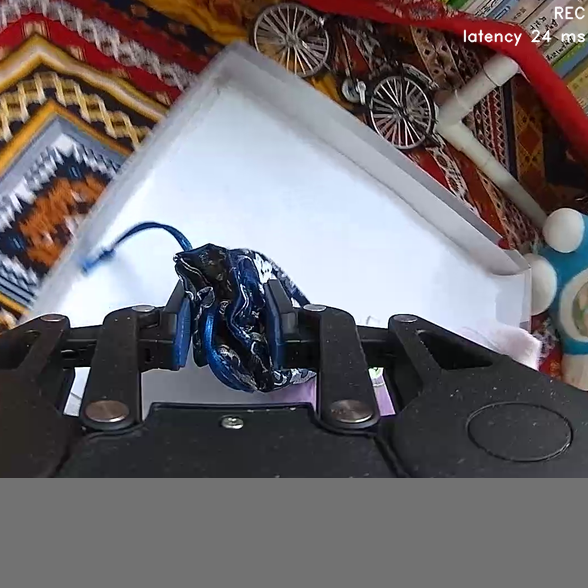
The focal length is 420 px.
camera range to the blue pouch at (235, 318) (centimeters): 13
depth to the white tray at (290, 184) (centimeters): 26
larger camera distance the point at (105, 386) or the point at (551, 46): point at (551, 46)
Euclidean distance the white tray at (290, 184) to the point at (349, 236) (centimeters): 5
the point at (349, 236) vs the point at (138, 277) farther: point at (349, 236)
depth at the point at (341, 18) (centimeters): 31
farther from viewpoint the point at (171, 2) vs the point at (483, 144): point at (483, 144)
